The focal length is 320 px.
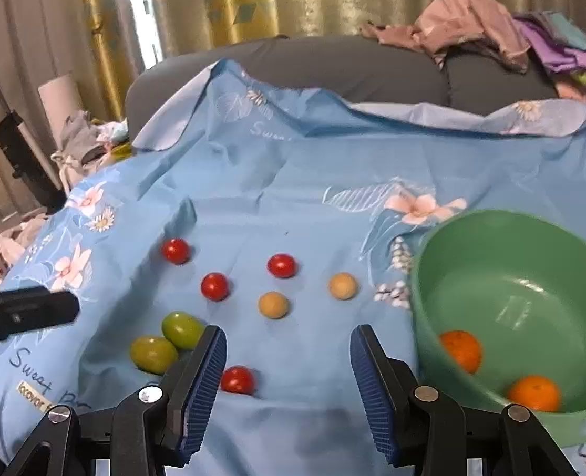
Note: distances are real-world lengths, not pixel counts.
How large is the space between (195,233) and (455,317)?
330 mm

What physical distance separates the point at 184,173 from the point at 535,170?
2.064 feet

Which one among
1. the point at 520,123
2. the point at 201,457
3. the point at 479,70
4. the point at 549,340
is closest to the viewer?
the point at 201,457

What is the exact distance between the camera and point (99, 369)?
22.6 centimetres

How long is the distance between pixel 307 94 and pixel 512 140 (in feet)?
1.39

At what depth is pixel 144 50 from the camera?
94.9 cm

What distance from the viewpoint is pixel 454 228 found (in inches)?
10.27

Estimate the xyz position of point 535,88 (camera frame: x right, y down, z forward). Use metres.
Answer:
(0.523, -0.330, 0.497)

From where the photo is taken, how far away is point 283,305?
29.1 centimetres

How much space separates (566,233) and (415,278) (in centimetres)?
18.0

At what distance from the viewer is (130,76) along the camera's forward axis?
1005mm

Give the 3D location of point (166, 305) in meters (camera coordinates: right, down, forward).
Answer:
(-0.136, 0.072, 0.324)

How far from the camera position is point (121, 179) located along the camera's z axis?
56.9cm

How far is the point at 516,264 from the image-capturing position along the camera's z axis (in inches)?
10.60

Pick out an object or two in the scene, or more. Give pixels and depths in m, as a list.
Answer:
- green bowl [524, 309]: 0.252 m

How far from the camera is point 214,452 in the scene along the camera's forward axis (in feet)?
0.59

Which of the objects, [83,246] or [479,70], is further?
[479,70]

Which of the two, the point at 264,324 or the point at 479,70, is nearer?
the point at 264,324
